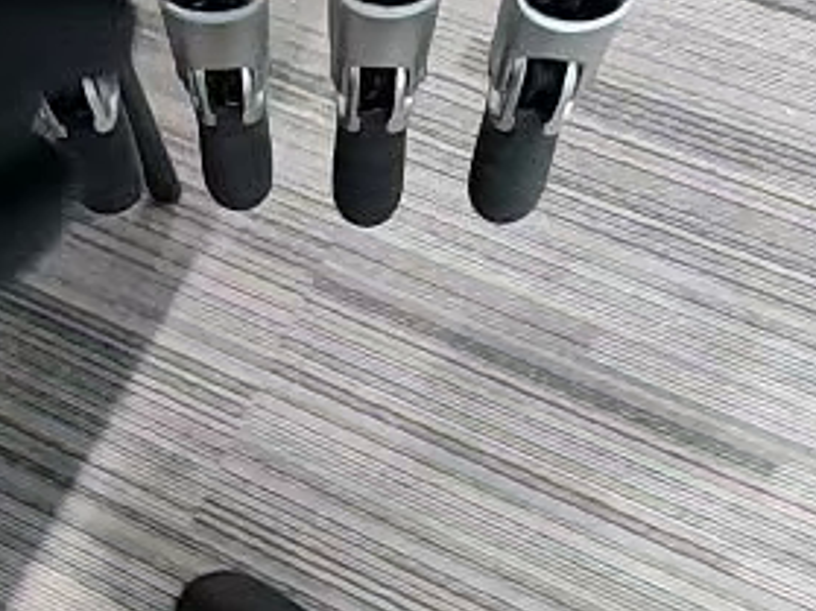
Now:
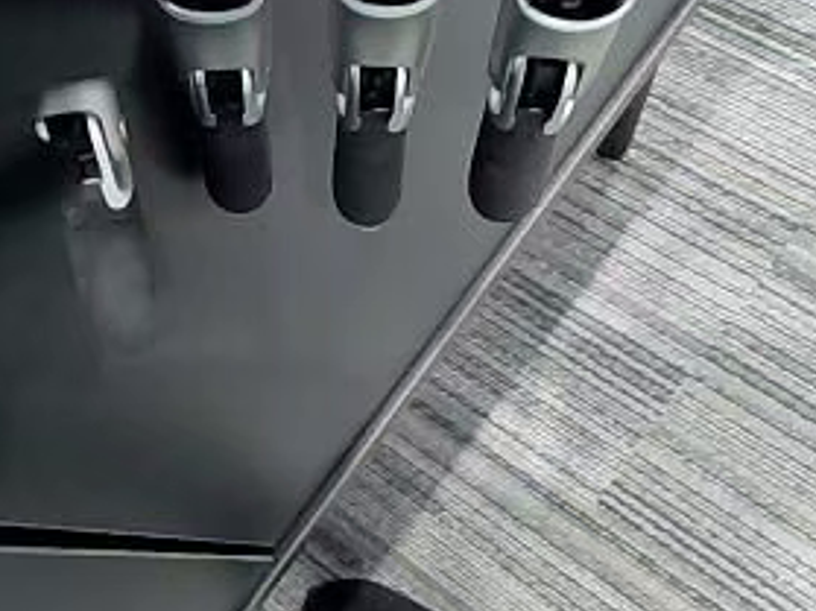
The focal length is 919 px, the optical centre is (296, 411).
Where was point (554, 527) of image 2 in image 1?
[143, 553]
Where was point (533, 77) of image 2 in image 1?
on the gripper
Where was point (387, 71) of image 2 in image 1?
on the gripper
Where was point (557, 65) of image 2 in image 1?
on the gripper
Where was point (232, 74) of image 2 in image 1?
on the gripper
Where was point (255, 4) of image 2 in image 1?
on the gripper
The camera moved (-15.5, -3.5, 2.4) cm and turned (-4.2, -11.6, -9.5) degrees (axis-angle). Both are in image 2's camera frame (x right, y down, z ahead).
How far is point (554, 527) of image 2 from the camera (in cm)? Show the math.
Same point in image 1: (143, 553)
Lens distortion: small
Corrected for the turn = (143, 553) rotated by (4.2, 11.6, 9.5) degrees = (315, 472)
Shift in x = 315 - 554 = -239 px
Pixels from centre = 315 - 296 = 19 px
Depth = (focal length * move right - pixels from centre * move ahead) / shift = (919 * (-15.5) - 19 * 2.4) / (-239) = (-14244.5 - 45.6) / (-239) = -14290.1 / (-239) = 59.8 cm
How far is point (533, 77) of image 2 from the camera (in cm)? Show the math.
Same point in image 1: it moves with the camera, so can't triangulate
Estimated depth ~ 14.1 cm
